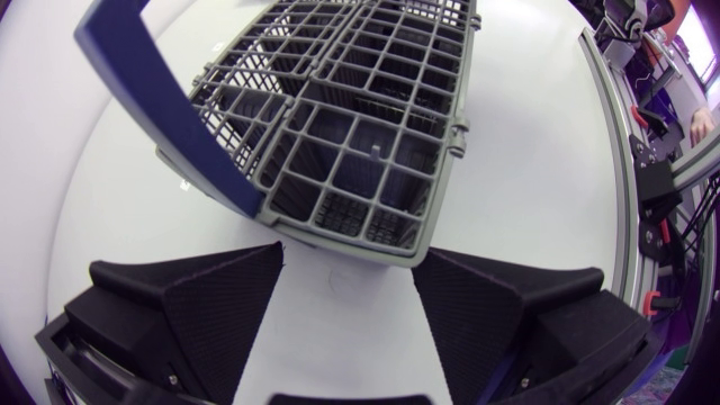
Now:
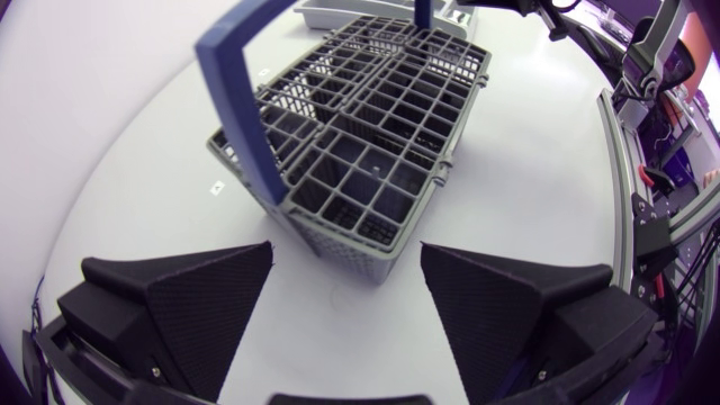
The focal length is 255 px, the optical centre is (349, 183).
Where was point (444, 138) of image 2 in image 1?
[450, 95]
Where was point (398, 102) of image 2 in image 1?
[384, 56]
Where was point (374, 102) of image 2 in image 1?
[352, 60]
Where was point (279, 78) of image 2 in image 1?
[229, 51]
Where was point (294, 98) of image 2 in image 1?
[251, 71]
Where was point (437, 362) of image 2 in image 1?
hidden
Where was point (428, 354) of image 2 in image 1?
hidden
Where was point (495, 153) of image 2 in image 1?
[485, 100]
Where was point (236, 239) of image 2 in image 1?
[218, 237]
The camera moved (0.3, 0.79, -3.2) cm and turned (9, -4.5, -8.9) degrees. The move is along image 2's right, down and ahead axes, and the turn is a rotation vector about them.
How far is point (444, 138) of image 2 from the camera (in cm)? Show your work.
In image 1: (450, 95)
Lens distortion: too large to triangulate
Estimated depth ≈ 14.0 cm
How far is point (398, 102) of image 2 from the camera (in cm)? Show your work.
In image 1: (384, 56)
Lens distortion: too large to triangulate
Estimated depth ≈ 16.1 cm
